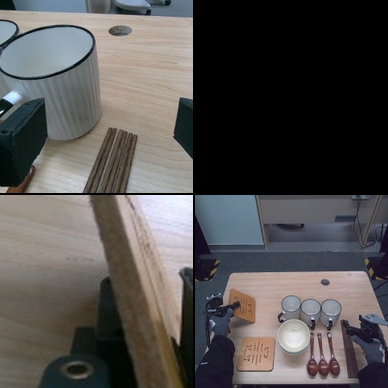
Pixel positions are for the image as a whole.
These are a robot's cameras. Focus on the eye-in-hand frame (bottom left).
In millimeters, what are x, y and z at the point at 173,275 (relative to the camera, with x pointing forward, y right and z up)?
(222, 42, 9)

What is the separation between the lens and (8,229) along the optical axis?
7.60 inches

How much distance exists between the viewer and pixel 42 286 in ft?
0.60

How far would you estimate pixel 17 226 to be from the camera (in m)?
0.20

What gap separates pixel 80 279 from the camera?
0.637 feet

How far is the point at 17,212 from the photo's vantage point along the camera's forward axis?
7.94 inches

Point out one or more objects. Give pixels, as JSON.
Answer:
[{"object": "coaster", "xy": [123, 233]}]

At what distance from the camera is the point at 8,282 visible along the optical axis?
0.18 meters

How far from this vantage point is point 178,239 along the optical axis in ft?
0.79

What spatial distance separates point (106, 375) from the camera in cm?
7.3
